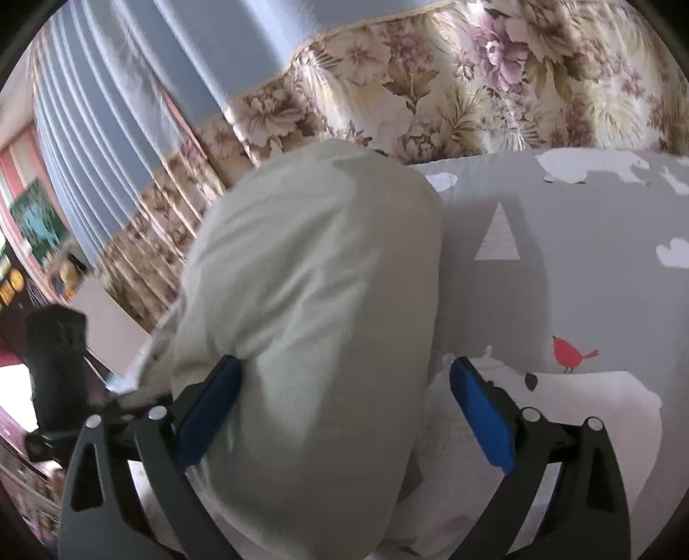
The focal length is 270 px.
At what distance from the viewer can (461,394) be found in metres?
0.096

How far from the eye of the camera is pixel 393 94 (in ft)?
1.071

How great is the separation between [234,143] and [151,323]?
1.336m

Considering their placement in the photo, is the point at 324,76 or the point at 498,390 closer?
the point at 498,390

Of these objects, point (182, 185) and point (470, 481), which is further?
point (182, 185)

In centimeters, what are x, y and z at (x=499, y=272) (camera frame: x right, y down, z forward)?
(10.8, -0.7, 16.3)

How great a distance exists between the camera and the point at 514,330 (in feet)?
0.422

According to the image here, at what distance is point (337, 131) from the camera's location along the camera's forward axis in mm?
378

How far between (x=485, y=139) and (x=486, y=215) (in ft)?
0.862

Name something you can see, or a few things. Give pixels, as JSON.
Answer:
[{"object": "garment", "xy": [310, 310]}, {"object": "sheet", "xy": [581, 259]}]

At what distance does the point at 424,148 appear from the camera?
1.266 ft

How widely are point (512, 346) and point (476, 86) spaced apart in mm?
401

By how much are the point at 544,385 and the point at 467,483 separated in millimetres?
57

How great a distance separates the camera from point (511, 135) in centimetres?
30.7

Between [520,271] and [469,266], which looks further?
[469,266]

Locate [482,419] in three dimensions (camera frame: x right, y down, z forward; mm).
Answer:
(49, 49, 76)

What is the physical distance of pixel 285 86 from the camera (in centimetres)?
40.8

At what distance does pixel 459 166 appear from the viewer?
300 mm
